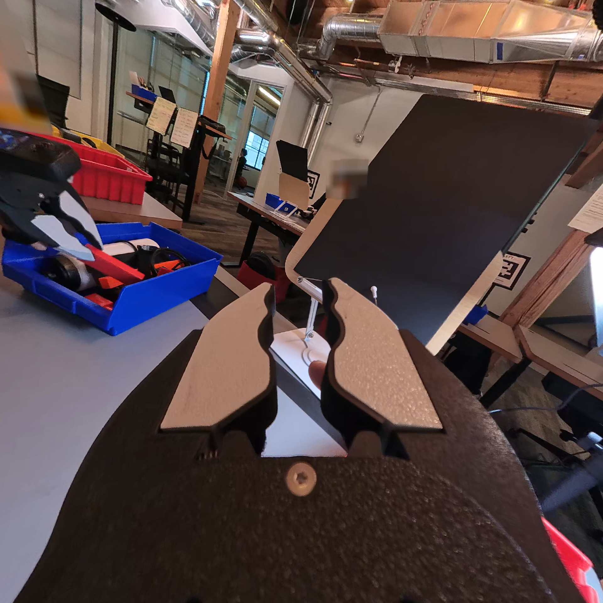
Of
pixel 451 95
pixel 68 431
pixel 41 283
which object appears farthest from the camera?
pixel 451 95

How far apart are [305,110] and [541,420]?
5.833 metres

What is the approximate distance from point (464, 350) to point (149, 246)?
1.737m

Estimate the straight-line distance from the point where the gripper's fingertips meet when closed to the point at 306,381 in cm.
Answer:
38.7

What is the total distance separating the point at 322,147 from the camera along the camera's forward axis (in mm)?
4952

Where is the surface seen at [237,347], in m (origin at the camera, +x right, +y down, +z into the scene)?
(-0.022, 0.016, 0.086)

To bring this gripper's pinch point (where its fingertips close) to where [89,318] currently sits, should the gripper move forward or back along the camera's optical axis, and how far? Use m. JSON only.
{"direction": "forward", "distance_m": 0.245}

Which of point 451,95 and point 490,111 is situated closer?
point 490,111

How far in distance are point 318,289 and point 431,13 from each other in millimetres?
3479

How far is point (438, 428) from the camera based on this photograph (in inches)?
2.44

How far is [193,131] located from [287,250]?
4.676 feet

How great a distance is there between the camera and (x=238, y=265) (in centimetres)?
277.6

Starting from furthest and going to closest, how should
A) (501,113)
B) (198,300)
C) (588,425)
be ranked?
(588,425), (198,300), (501,113)

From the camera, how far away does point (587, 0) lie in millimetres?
1955

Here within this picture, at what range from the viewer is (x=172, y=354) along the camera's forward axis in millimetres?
83

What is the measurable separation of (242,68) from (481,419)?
6.864 metres

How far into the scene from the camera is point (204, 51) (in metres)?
4.506

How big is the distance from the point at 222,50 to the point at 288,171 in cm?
306.8

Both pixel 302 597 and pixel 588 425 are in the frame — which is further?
pixel 588 425

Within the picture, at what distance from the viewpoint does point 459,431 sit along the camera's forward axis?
61 millimetres

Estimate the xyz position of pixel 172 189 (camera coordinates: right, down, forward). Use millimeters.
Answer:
(-1906, -1651, 3730)

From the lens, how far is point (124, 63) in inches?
185.77

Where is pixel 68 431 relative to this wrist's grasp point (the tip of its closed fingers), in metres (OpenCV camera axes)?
(-0.257, 0.153, 0.136)

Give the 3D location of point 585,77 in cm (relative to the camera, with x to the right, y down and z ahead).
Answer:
(329.7, -260.4, 294.0)

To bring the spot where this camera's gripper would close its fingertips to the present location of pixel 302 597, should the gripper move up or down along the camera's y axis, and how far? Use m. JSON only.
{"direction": "down", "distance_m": 0.052}

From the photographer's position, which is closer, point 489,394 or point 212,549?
point 212,549

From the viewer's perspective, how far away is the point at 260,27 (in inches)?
136.96
